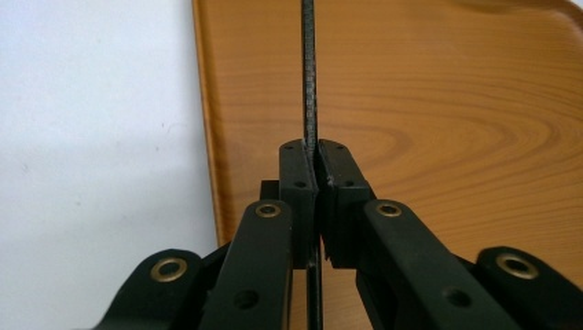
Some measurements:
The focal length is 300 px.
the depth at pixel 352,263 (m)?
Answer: That's 0.080m.
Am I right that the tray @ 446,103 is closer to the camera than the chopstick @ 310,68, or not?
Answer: no
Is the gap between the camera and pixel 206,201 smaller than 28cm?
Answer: yes
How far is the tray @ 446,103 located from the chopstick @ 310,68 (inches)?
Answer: ~5.4in
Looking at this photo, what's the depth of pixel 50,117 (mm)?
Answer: That's 131mm.
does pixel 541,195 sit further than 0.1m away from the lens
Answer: yes
